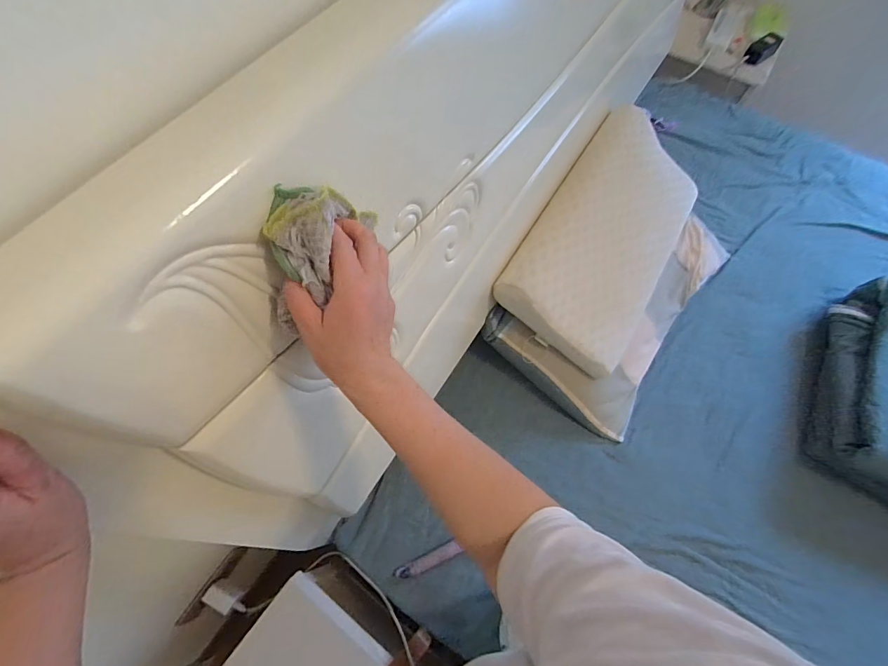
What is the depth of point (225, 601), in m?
0.76
